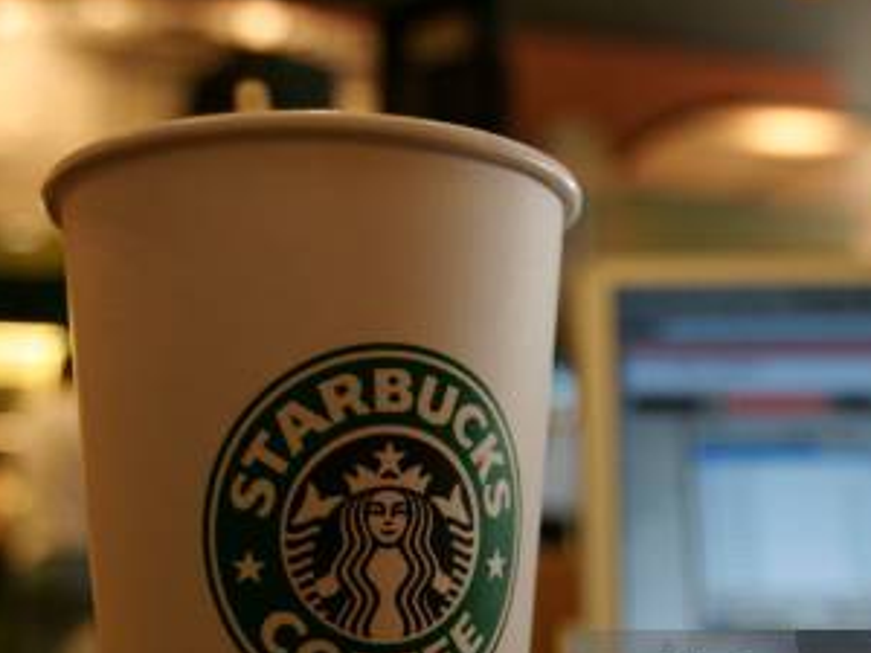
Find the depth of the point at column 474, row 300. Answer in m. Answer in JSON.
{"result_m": 0.252}
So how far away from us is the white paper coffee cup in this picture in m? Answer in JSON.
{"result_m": 0.242}
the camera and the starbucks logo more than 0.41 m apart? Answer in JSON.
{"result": false}
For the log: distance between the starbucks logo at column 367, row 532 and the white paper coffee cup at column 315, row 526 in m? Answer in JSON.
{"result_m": 0.009}
